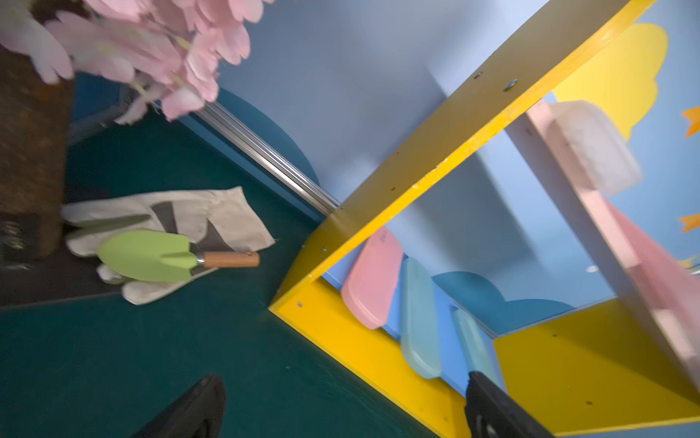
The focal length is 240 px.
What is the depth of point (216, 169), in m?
0.474
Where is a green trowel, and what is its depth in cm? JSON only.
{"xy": [149, 256], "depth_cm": 31.3}
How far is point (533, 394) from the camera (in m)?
0.486
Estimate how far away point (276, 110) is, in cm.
47.9
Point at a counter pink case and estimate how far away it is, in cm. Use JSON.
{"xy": [373, 279], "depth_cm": 35.4}
